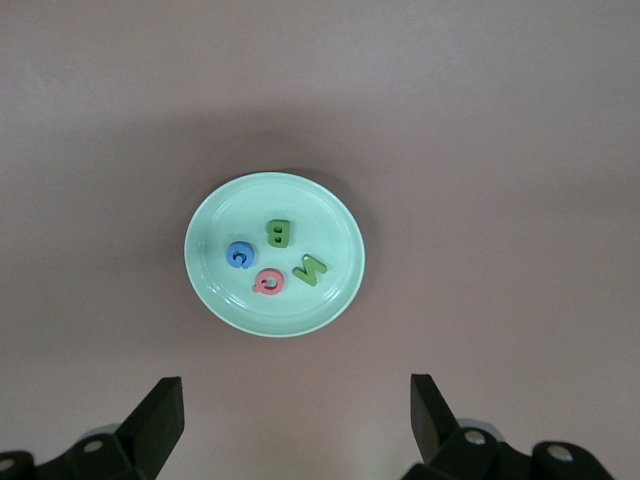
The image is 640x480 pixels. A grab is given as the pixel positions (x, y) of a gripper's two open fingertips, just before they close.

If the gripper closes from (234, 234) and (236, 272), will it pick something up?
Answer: Yes

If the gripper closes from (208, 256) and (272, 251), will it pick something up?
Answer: No

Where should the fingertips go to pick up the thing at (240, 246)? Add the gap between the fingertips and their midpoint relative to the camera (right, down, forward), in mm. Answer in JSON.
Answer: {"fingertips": [[240, 272], [243, 235]], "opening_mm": 47, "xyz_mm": [-93, 15, 449]}

